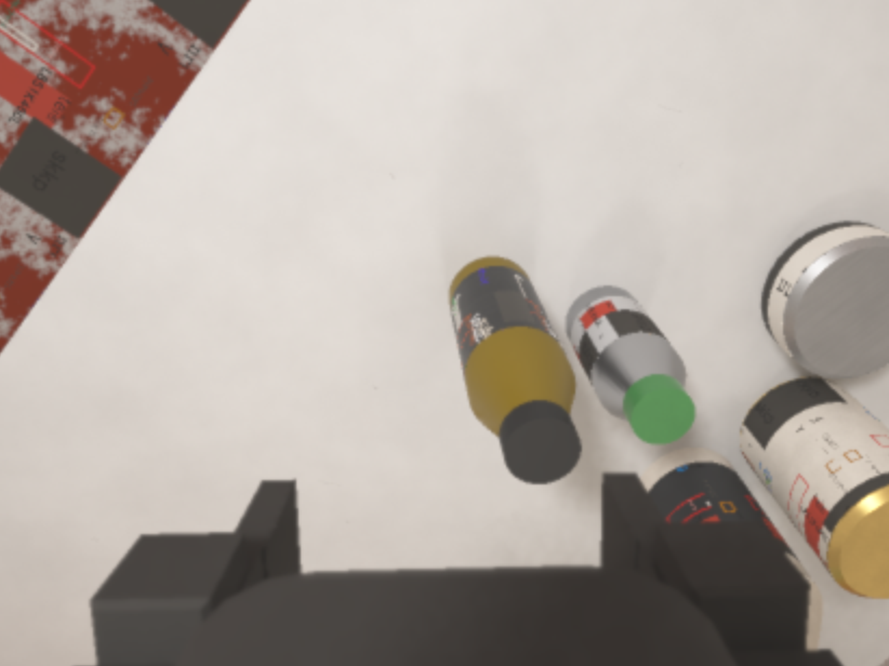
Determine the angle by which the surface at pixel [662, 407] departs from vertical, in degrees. 90
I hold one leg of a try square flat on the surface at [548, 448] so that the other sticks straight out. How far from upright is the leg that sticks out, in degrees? 0
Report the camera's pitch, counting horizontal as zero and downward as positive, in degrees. 64
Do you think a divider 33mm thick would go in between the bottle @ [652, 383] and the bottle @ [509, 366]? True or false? False
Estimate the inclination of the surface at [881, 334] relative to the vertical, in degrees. 90
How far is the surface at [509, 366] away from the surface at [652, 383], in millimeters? 75
